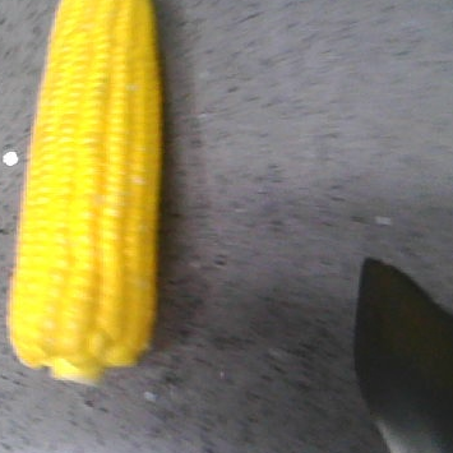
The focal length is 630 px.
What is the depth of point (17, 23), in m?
0.291
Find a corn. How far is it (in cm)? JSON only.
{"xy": [82, 292], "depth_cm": 19.4}
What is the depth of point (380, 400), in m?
0.108
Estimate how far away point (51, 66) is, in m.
0.231
